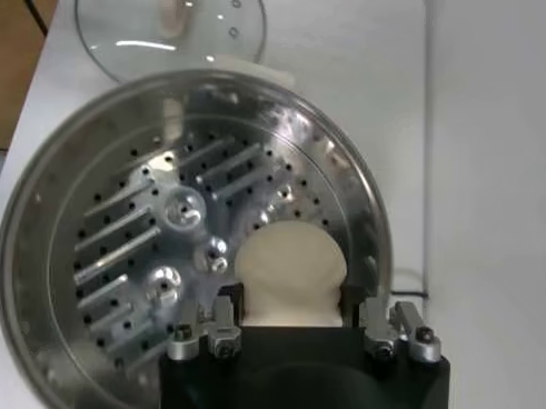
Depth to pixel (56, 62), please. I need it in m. ~0.52 meters
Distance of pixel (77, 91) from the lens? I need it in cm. ~51 centimeters
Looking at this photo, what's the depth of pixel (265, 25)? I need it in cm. ~59 centimeters
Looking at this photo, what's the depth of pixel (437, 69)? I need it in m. ~0.61 meters
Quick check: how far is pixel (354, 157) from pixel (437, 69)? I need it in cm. ~40 centimeters
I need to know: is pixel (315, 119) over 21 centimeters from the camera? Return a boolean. true
